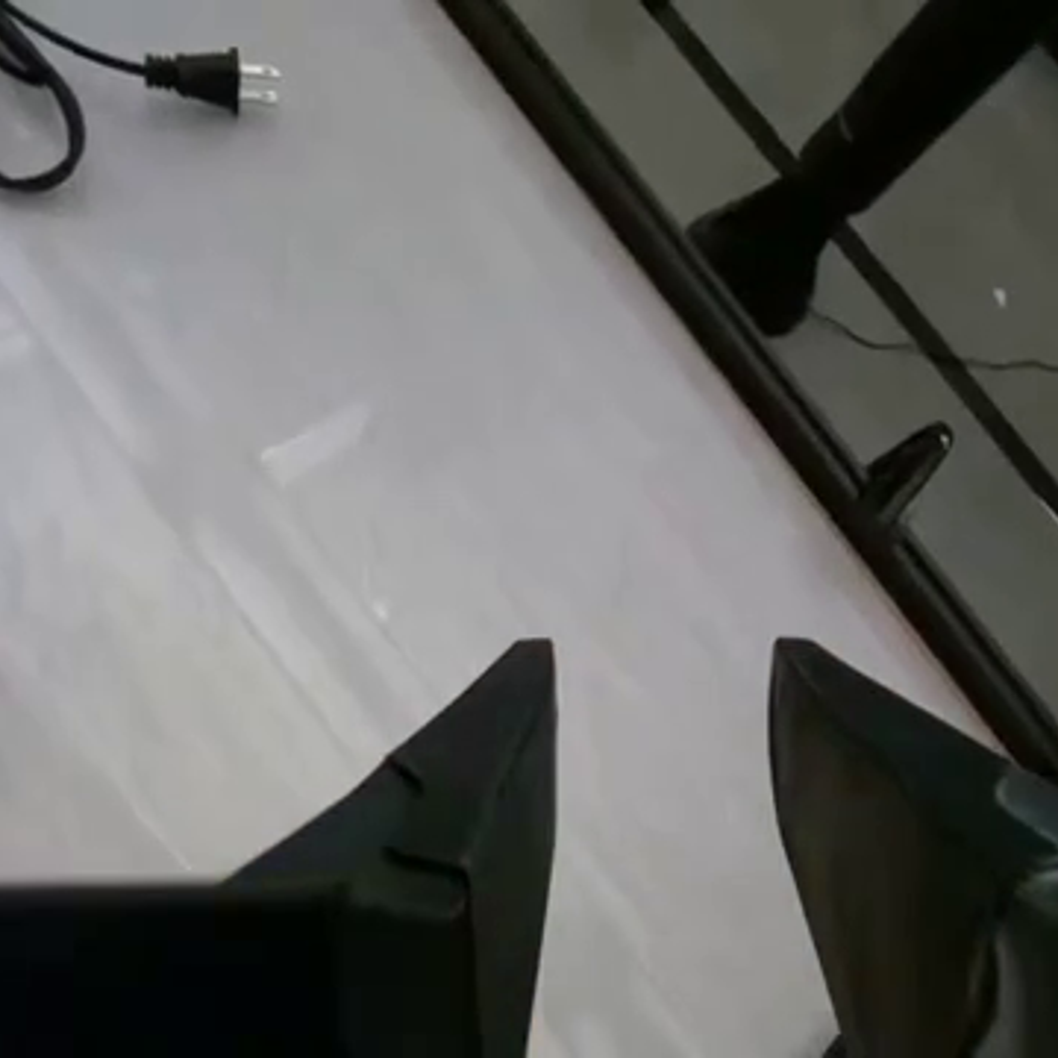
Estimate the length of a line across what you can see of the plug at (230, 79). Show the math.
True size: about 5.1 cm
Endpoints: (156, 55), (276, 94)
Size in pixels = sqrt((276 - 156)^2 + (94 - 55)^2) = 126 px
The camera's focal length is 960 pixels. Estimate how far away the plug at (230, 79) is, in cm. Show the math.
Distance = focal length * true size / size in pixels = 960 * 5.1 / 126 = 38.9 cm
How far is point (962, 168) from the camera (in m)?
1.96
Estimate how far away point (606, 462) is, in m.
0.42
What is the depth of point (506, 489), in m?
0.40
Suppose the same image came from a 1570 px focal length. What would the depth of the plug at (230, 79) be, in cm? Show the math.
Distance = focal length * true size / size in pixels = 1570 * 5.1 / 126 = 63.5 cm
